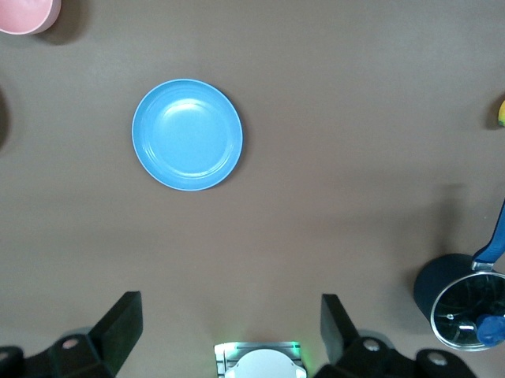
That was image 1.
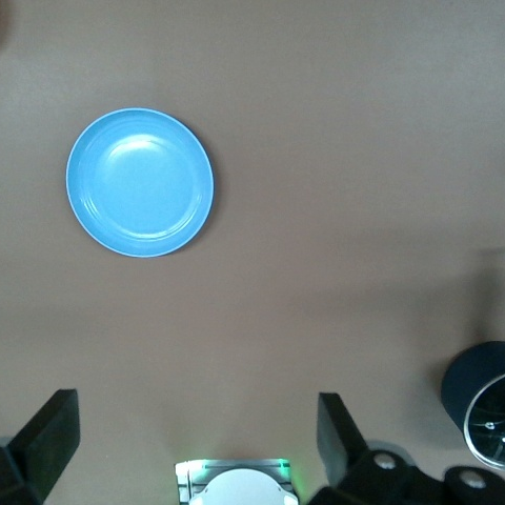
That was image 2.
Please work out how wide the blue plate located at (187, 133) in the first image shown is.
20.2cm

